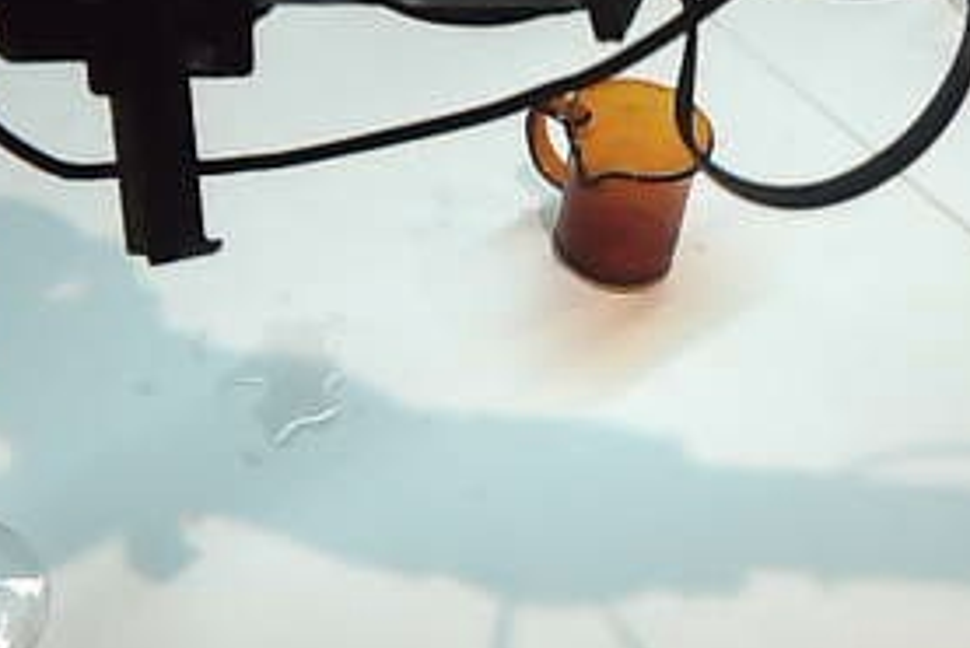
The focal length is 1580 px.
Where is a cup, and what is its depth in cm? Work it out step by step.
Position in the image: (621, 173)
Endpoints: (605, 82), (657, 278)
Span in pixels = √((657 − 605)² + (278 − 82)²) = 203 px
Real span ≈ 8.0 cm
Depth = focal length × real span / span in pixels = 1580 × 8.0 / 203 = 62.3 cm
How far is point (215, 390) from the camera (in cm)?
58.6
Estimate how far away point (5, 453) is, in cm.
55.6
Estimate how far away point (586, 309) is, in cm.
64.0
